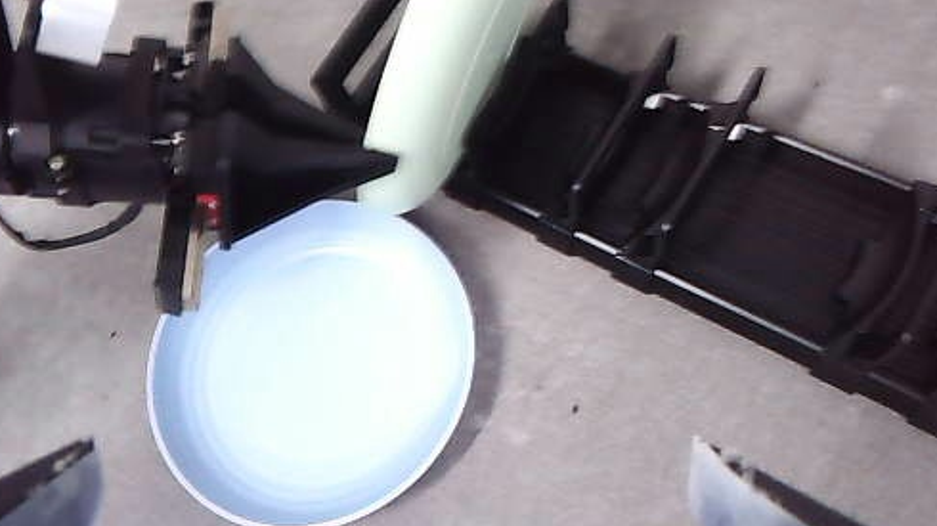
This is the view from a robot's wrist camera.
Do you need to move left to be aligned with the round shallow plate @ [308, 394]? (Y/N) Y
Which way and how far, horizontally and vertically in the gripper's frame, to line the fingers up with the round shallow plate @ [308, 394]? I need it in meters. left 0.063 m / down 0.170 m
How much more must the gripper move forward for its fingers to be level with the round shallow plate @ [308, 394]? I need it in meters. 0.347 m
